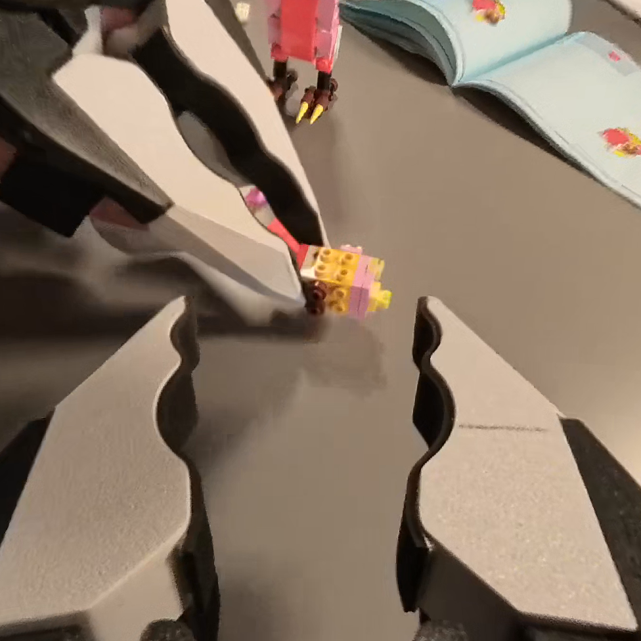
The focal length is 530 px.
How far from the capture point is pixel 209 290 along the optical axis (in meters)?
0.210

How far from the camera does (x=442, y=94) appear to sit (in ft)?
1.069

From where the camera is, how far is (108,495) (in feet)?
0.248

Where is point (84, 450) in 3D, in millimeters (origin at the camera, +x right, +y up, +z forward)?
(-38, -21, 84)

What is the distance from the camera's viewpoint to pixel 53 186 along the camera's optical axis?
0.152 meters

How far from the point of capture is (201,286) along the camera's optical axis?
211 millimetres

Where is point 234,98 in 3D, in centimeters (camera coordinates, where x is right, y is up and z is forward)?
(-2.8, 7.0, 17.3)

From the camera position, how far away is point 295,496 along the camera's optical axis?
0.164m

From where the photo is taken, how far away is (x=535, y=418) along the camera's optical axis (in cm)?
9.2

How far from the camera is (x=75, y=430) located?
8.8cm

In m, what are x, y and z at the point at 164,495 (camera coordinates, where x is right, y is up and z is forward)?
(-0.023, -0.026, 0.076)

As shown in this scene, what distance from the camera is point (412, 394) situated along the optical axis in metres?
0.194
